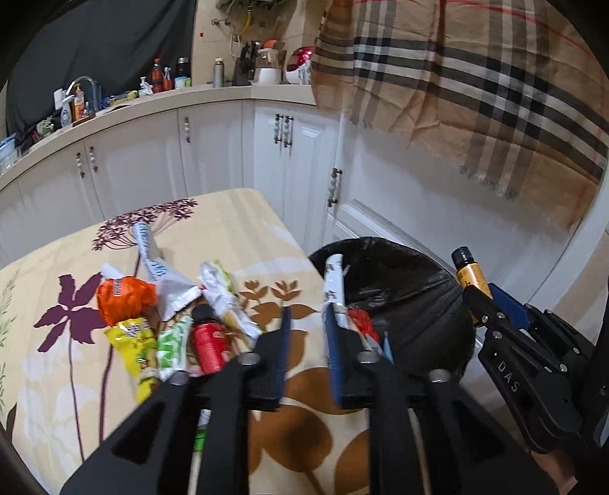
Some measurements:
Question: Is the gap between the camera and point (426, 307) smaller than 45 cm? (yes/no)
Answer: yes

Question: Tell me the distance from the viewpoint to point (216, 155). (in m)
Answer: around 0.949 m

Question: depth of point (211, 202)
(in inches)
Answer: around 12.1 in

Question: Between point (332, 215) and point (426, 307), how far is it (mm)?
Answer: around 435 mm

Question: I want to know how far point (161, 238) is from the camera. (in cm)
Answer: around 24.0 cm

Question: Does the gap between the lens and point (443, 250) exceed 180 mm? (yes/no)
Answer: yes

